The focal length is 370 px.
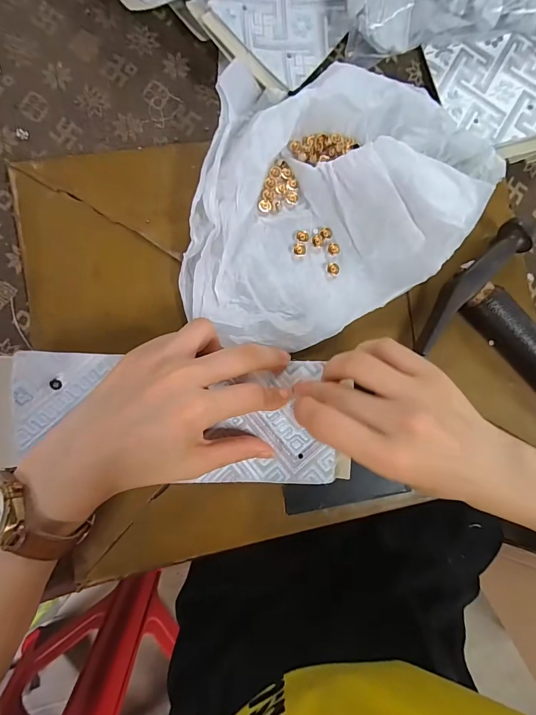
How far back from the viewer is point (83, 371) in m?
0.25

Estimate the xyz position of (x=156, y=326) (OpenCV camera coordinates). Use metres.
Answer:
(-0.085, -0.024, 0.286)

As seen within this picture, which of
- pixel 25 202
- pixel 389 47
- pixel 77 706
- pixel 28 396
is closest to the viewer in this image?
pixel 28 396

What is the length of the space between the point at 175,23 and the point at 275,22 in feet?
0.27

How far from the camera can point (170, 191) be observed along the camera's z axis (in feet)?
0.96

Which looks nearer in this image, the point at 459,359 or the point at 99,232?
the point at 99,232

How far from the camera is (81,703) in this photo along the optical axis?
59.3 centimetres

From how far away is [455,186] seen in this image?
0.26 meters

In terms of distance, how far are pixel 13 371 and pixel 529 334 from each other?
1.246 feet

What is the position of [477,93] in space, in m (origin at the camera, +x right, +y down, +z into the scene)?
(0.183, -0.231, 0.327)

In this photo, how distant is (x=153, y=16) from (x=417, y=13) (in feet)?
0.73

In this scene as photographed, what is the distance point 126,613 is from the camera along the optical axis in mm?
778

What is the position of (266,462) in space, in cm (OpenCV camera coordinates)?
(-0.1, 7.9, 28.2)

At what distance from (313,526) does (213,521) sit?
77 millimetres

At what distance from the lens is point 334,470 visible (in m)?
0.28

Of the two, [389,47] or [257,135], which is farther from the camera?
[389,47]

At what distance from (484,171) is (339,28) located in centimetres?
17.5

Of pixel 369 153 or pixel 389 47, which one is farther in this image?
pixel 389 47

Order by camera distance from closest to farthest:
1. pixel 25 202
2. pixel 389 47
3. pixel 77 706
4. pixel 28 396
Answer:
pixel 28 396 → pixel 25 202 → pixel 389 47 → pixel 77 706

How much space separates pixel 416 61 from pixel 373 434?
0.34 meters

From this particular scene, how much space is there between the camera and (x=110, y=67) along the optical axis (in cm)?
30.3

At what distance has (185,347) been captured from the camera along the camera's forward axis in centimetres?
24.1

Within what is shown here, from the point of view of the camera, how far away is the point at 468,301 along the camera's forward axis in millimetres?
304
